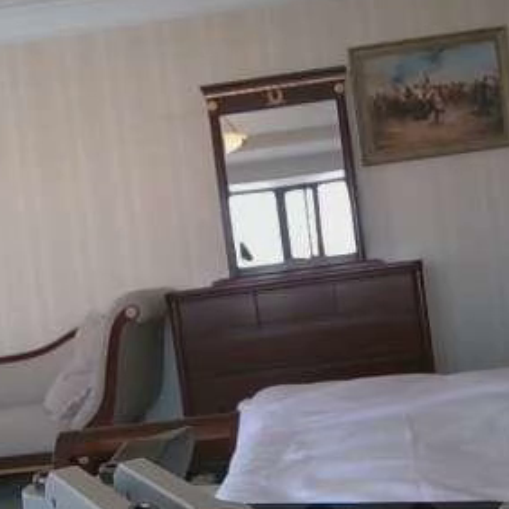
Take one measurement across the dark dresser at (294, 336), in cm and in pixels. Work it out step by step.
Physical size ≈ 113.8 cm
Edges: (177, 353), (427, 317)
Size in the image = sqrt((427 - 177)^2 + (353 - 317)^2) = 253 px
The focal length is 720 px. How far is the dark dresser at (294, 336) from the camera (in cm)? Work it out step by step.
Depth = focal length * physical size / size in the image = 720 * 113.8 / 253 = 323.9 cm
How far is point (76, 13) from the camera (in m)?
3.689
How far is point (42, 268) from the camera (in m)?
3.728
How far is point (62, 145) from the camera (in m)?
3.709
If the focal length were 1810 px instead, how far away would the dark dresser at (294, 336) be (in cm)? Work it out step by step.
Depth = focal length * physical size / size in the image = 1810 * 113.8 / 253 = 814.1 cm
